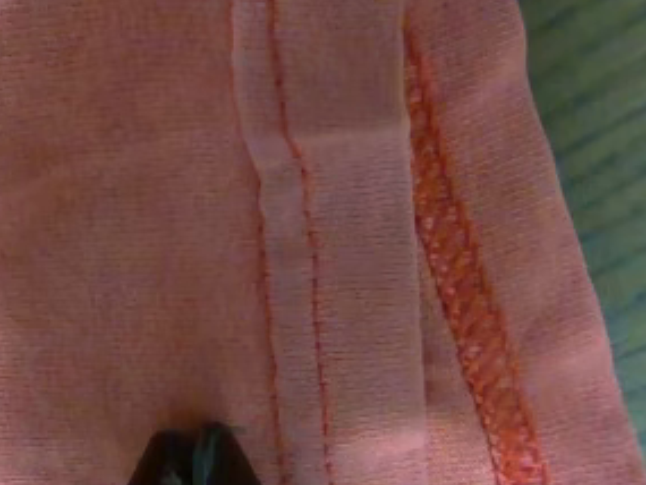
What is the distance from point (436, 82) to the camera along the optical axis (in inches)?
3.48

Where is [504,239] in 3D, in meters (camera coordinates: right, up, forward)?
(0.021, 0.001, 0.093)

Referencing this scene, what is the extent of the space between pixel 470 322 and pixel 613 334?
17 mm

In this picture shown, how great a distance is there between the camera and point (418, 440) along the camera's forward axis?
0.322 ft

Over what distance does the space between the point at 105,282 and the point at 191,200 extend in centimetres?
1.5

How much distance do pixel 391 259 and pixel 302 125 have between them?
1.9cm

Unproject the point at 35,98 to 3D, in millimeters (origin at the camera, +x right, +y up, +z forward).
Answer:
(-35, 17, 84)

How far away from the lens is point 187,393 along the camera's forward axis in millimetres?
95

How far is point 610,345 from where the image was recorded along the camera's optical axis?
98 millimetres

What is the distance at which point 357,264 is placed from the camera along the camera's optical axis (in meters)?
0.091

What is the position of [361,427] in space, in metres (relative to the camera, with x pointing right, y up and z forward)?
(0.004, -0.023, 0.097)

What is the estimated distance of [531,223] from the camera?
0.304ft

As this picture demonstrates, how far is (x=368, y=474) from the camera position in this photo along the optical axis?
98 millimetres

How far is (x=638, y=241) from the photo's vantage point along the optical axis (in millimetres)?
95

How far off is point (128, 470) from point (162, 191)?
38mm

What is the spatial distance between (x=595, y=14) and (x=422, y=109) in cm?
2.1

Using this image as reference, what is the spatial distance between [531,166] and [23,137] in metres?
0.061

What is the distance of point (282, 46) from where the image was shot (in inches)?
3.31
